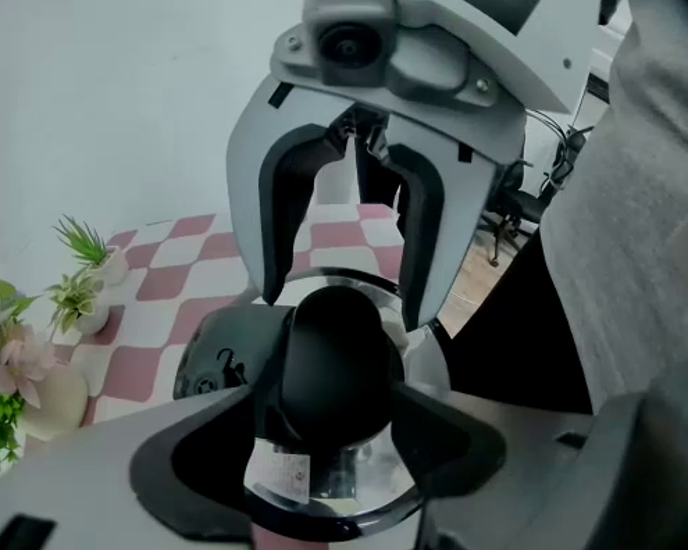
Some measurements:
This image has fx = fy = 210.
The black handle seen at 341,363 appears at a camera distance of 8.5 cm.
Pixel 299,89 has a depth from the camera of 8.1 cm.
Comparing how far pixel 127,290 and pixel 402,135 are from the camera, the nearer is pixel 402,135.
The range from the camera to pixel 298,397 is 7.5 cm.
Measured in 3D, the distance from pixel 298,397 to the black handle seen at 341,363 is 2.3 cm.
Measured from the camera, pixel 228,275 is 24.9 cm away.
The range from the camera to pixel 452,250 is 10.8 cm.
